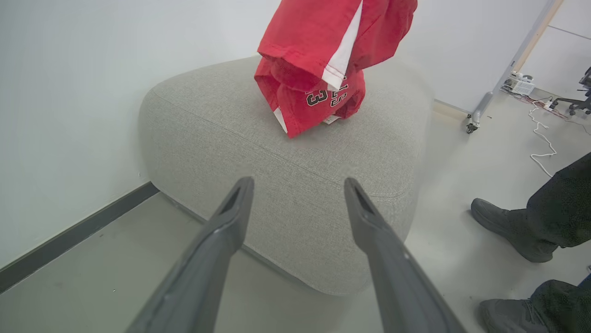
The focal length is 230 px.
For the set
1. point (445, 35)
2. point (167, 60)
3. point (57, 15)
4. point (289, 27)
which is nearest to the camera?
point (289, 27)

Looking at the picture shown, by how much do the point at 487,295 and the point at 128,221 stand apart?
0.94 meters

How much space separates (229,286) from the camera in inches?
19.19

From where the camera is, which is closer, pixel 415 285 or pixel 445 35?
pixel 415 285

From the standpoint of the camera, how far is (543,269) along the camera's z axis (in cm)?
64.3

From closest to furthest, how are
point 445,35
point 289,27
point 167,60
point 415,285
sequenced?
point 415,285 → point 289,27 → point 167,60 → point 445,35

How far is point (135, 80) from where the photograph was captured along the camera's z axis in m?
0.46

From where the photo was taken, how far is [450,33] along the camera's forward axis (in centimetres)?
119.7

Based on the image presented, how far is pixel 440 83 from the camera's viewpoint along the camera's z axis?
1.35 m

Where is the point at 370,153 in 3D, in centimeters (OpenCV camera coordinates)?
(11.8, -3.5, 35.5)

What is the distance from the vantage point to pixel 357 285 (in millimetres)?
395

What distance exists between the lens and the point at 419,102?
580mm

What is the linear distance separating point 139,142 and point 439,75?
1.57 m

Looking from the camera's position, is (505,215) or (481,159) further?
(481,159)

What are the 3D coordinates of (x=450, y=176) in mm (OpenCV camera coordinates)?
(658, 5, 941)

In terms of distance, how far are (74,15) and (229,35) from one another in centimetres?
36.0

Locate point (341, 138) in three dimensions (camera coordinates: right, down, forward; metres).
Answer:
(0.075, -0.061, 0.366)

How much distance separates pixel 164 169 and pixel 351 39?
1.346ft

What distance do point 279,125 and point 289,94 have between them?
0.224 feet

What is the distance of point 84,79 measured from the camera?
380mm

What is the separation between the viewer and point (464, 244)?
26.62 inches

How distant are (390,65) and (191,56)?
63.6 cm

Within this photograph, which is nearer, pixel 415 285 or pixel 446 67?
pixel 415 285
